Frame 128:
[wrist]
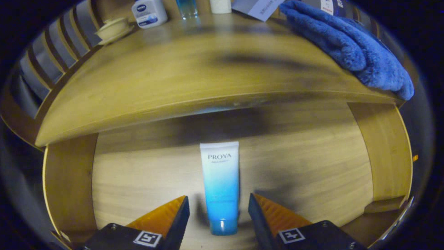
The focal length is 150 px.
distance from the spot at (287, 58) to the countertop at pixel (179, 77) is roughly four inches
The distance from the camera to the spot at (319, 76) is four inches.
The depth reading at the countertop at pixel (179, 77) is four inches.
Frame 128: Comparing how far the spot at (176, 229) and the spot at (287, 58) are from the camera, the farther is the spot at (287, 58).
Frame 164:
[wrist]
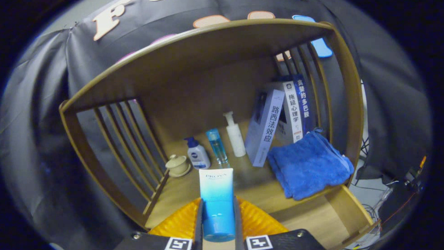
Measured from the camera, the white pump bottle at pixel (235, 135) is nineteen inches away.
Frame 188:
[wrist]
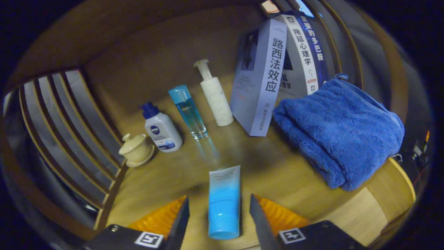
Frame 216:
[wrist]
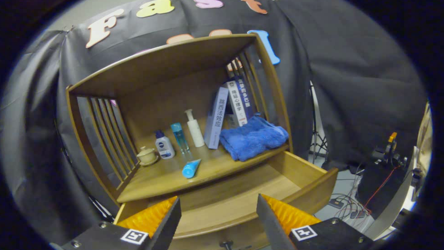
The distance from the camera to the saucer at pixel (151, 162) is twenty-one inches.
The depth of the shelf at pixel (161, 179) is fifteen inches.
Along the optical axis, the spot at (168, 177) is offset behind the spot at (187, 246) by eight inches.
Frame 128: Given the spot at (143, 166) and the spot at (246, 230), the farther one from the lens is the spot at (143, 166).
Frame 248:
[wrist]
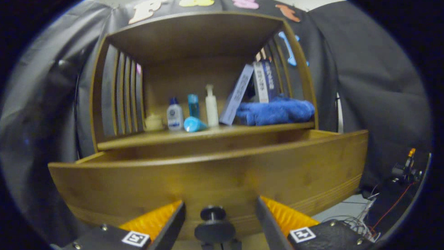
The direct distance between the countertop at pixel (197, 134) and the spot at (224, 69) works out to nineteen inches.
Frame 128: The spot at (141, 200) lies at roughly six inches from the camera.
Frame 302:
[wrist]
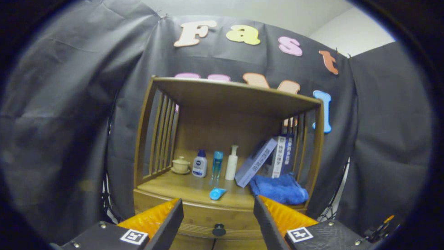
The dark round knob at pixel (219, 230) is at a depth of twelve inches.
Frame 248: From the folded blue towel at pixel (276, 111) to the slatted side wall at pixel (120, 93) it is eighteen inches.
